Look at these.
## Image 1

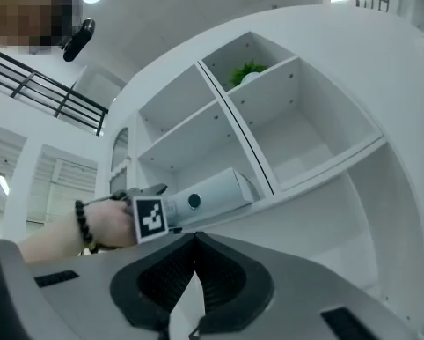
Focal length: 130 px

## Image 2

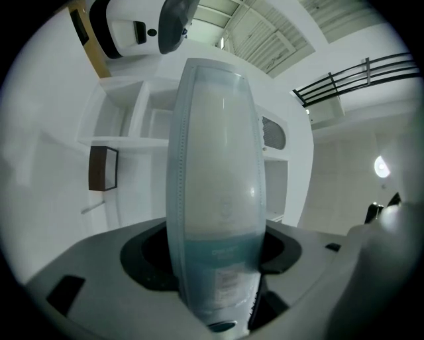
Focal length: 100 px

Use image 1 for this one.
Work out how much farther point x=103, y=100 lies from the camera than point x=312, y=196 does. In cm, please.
Approx. 282.5 centimetres
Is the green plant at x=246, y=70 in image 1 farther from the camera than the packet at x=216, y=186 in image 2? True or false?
True
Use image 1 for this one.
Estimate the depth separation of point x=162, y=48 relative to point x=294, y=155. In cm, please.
Approx. 209.5 centimetres
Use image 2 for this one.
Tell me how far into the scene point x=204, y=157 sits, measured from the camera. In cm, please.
Approx. 6.6 centimetres
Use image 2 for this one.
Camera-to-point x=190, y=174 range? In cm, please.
Approx. 6.3 centimetres
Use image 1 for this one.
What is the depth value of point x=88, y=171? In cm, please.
Approx. 171.0 centimetres
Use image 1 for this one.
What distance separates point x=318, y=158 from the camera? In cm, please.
Approx. 42.1 centimetres
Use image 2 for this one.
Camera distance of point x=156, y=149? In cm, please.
Approx. 42.8 centimetres
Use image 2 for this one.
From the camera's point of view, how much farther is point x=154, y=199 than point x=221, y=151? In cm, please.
Approx. 43.6 centimetres
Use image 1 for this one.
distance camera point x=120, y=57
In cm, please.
Approx. 229.6 centimetres
